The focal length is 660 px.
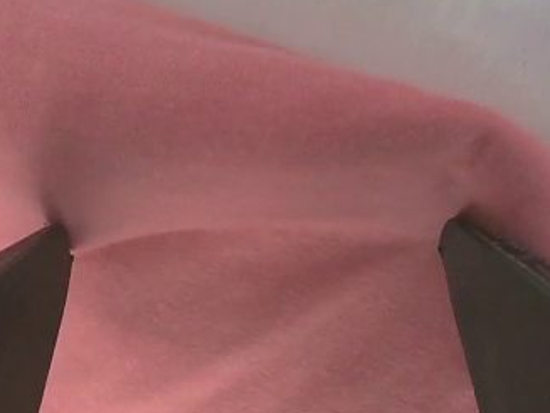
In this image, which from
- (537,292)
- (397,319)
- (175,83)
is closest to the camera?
(537,292)

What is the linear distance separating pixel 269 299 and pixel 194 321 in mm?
21

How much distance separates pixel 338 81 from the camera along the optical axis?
0.121 meters

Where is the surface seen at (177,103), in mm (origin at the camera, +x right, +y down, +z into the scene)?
(-19, -20, 125)

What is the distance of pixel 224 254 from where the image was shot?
0.502ft

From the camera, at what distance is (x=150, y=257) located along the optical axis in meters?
0.157

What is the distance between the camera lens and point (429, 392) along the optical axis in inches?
6.05

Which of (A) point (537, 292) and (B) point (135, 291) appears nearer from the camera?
(A) point (537, 292)

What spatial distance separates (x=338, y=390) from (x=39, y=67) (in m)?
0.101

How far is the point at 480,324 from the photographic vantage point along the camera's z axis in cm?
13.1

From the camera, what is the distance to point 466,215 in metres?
0.129

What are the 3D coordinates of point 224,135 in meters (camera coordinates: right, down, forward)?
(-0.010, -0.014, 0.125)

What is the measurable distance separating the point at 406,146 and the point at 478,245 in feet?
0.085

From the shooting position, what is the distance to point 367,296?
0.149m

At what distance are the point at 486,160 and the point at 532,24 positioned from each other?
49 mm

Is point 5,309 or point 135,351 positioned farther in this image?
point 135,351

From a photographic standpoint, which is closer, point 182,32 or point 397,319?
point 182,32

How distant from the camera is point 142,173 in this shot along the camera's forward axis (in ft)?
0.437

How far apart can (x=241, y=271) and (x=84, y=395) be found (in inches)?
2.46

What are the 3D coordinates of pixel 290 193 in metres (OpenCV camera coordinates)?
(0.003, -0.003, 0.133)

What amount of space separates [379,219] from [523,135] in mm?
33

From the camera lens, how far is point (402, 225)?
0.450 ft

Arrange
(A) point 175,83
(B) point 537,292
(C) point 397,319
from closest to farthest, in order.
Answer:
(B) point 537,292 < (A) point 175,83 < (C) point 397,319
